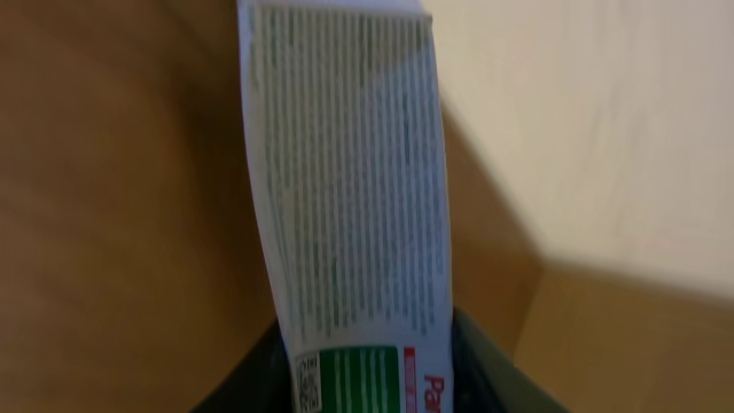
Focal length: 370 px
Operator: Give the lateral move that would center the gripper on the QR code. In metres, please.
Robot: Left 0.011 m
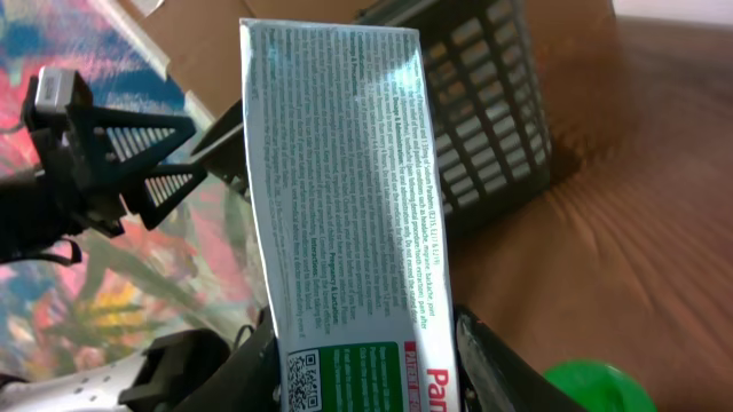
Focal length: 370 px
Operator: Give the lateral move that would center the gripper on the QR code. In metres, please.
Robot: Left 0.012 m
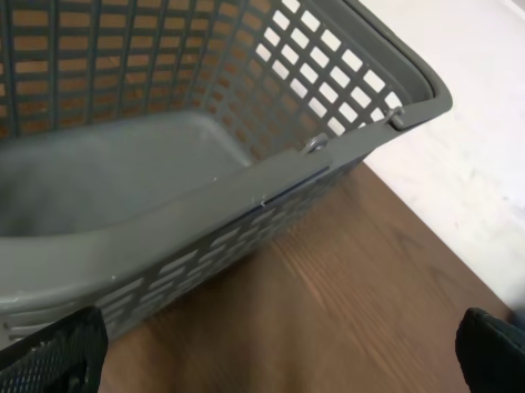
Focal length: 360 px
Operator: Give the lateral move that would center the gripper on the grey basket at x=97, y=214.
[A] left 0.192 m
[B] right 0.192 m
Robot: A
